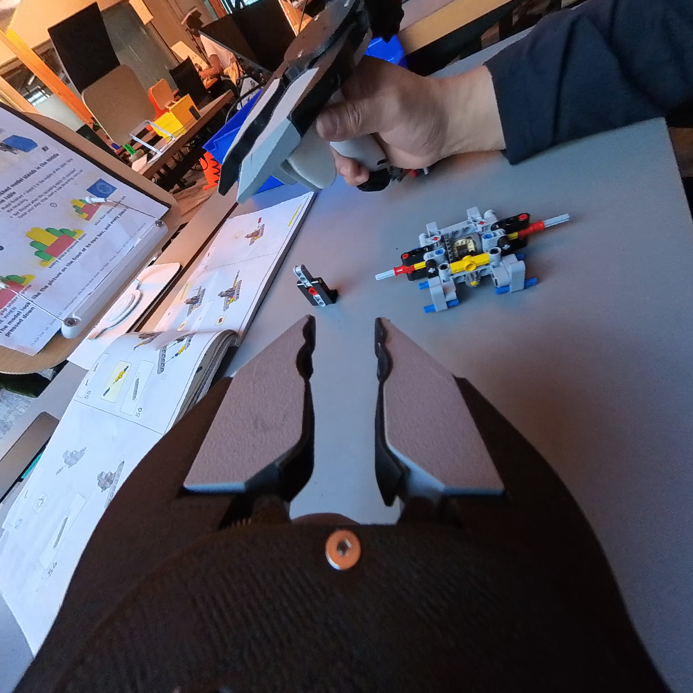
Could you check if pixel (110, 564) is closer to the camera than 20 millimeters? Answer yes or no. no
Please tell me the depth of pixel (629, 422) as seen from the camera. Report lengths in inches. about 5.2 inches
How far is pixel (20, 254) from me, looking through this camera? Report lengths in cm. about 36.0 centimeters
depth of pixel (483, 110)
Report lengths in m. about 0.241 meters
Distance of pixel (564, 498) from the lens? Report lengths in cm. about 6.1 centimeters
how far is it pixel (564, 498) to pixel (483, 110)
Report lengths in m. about 0.298 meters
